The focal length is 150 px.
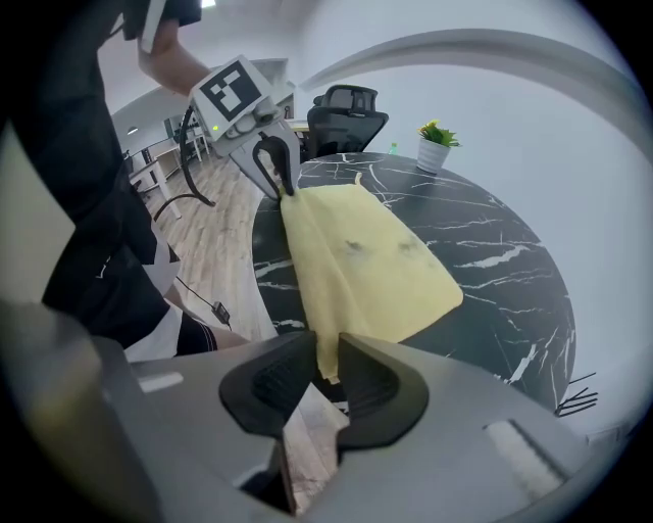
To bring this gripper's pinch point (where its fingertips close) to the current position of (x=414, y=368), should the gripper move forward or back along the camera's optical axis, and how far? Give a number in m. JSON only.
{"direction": "back", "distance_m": 0.054}

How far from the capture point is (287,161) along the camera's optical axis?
20.6cm

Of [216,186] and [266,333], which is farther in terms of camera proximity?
[216,186]

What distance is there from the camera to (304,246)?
16.9 cm

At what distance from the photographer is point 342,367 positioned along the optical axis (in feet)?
0.316

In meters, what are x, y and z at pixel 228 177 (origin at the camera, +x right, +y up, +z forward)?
(-1.716, 1.366, 2.146)

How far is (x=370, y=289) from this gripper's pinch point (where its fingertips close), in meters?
0.065

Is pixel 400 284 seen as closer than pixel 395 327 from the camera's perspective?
No

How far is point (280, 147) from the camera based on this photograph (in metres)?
0.195

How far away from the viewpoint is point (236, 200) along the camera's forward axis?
63.68 inches

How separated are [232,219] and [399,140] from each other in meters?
1.685

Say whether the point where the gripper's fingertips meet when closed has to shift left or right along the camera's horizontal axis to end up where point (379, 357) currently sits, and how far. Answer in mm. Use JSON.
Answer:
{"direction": "right", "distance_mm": 32}

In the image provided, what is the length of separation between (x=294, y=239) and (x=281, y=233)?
0.092 feet

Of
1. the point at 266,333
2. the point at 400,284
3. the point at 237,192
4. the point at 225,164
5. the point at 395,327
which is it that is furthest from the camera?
the point at 225,164

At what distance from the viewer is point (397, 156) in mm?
510

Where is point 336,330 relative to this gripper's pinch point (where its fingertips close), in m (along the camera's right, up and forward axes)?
(0.012, -0.007, 0.014)

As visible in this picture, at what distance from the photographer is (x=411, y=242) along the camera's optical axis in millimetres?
186

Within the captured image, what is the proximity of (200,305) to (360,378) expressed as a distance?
3.782 ft

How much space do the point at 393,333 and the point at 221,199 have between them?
2237 mm

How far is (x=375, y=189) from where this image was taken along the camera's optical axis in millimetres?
286

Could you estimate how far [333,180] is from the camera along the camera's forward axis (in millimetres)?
306

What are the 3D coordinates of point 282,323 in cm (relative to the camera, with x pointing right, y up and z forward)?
(-3.9, -5.4, 11.9)

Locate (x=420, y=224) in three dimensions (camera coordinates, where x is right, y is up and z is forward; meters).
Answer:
(0.142, 0.053, 0.217)

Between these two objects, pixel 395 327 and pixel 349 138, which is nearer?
pixel 395 327

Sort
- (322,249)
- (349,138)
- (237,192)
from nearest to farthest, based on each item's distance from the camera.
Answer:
(322,249), (349,138), (237,192)

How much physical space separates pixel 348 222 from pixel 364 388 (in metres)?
0.184

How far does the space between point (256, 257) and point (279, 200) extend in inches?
4.89
